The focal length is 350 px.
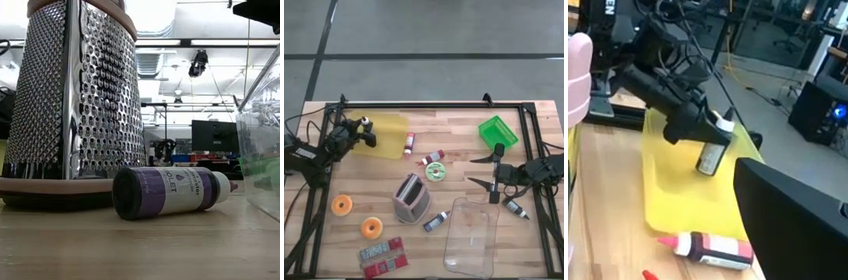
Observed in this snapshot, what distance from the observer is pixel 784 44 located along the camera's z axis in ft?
18.20

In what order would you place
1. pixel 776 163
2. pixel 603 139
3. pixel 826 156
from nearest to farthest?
1. pixel 603 139
2. pixel 776 163
3. pixel 826 156

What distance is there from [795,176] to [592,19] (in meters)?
2.55

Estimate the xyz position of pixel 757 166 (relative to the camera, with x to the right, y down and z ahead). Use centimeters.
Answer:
(1.3, 0.7, 10.3)

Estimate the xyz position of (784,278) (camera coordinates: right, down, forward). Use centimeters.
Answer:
(1.7, 3.2, 8.9)

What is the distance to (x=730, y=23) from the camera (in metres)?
5.29

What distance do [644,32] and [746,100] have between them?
3.85m

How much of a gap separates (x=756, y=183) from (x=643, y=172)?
1.561 feet

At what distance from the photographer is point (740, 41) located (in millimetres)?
5509

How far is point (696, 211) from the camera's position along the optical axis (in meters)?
0.50

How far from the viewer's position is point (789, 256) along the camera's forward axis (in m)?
0.09

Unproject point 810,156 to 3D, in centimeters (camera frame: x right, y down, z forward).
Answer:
(87.0, 14.0, 340.6)

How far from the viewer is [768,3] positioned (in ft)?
17.28

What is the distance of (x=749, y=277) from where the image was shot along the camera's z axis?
477 mm

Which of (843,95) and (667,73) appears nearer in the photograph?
(667,73)

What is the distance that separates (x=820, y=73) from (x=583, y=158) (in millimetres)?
3816

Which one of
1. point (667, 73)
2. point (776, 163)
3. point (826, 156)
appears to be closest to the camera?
point (667, 73)

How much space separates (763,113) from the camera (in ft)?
13.48

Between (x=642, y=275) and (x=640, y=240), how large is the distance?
2.16 inches

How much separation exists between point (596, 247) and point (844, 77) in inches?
154.09

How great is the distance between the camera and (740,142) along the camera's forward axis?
690mm

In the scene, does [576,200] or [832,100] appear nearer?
[576,200]

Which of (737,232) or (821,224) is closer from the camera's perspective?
(821,224)
